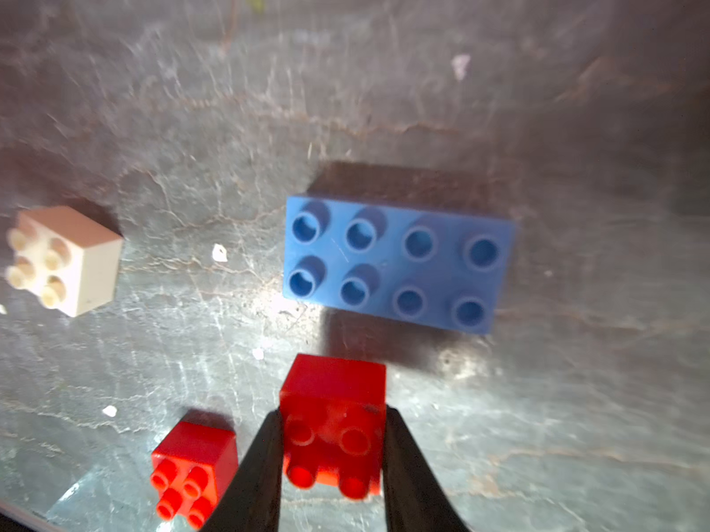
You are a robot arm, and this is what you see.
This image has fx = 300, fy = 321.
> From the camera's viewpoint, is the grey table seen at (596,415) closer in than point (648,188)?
No.
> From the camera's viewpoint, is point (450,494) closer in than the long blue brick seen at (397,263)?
No.
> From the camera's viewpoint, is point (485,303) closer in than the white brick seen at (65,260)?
Yes.
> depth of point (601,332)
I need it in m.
The distance between the lens and point (601,332) is 0.107 m.
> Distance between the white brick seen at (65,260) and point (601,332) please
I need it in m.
From the white brick seen at (65,260) to point (601,332) it is 0.194 m.
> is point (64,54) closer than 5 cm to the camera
No.
